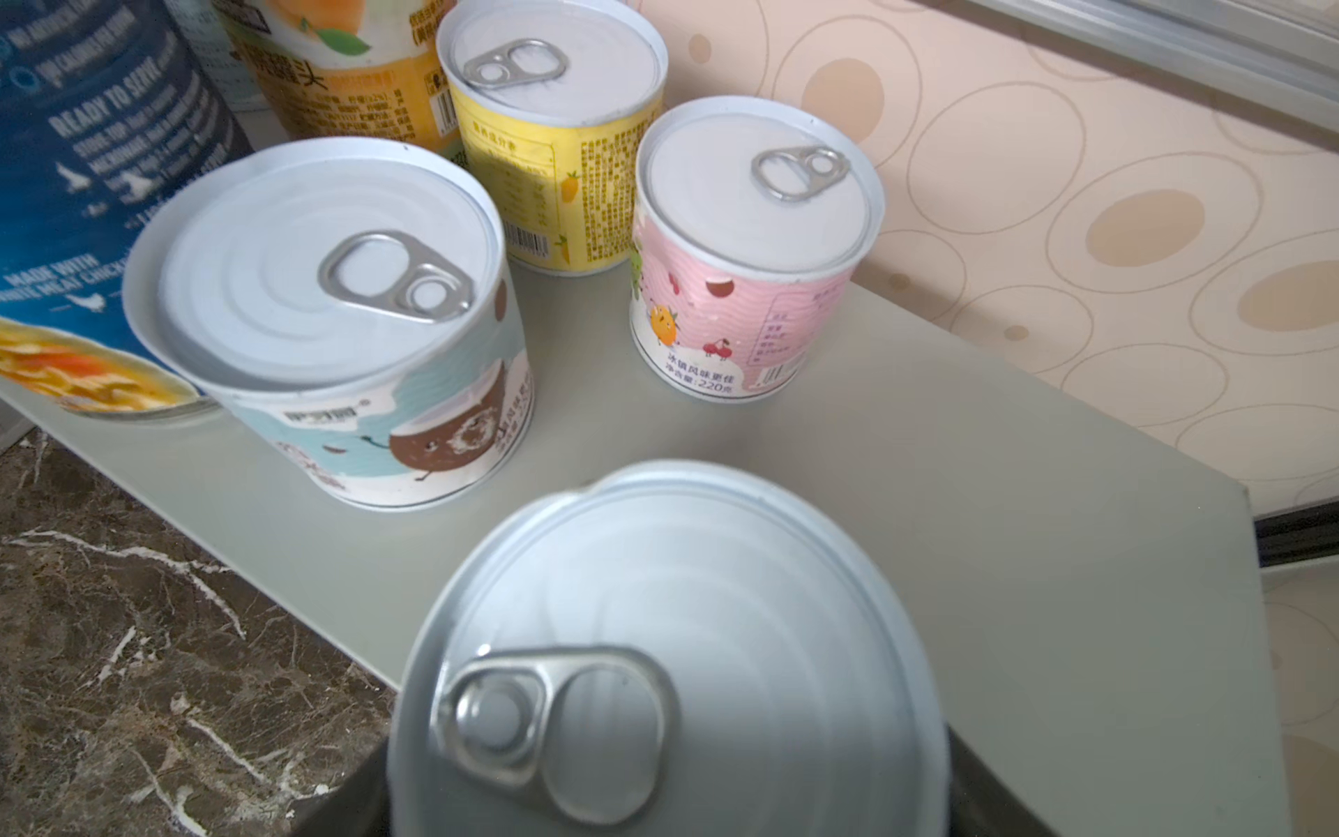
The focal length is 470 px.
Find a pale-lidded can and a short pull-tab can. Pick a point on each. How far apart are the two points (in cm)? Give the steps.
Pale-lidded can: pixel (318, 280), depth ≈ 10.1 cm
Short pull-tab can: pixel (429, 277), depth ≈ 10.6 cm
Difference in the image plane ≈ 2.2 cm
Depth difference = 10.6 - 10.1 = 0.5 cm
Distance = sqrt(difference in the image plane^2 + depth difference^2) = sqrt(2.2^2 + 0.5^2) = 2.3 cm
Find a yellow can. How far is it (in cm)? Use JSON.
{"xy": [341, 59], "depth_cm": 14.6}
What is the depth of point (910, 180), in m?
0.36
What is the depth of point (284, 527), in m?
0.14
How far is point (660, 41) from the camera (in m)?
0.16
